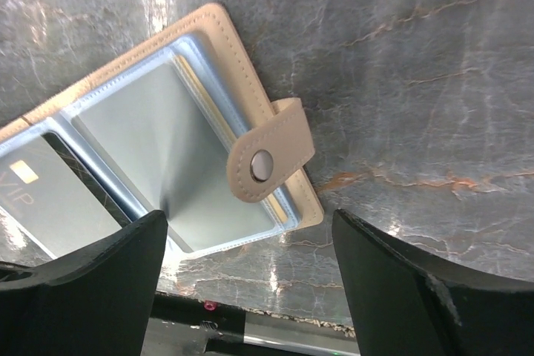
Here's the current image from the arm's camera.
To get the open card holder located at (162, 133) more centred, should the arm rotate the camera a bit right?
no
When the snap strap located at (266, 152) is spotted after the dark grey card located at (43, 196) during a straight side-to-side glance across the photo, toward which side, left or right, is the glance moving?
right
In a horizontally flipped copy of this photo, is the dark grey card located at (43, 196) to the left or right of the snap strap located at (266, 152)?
right
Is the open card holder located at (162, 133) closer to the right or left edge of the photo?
left
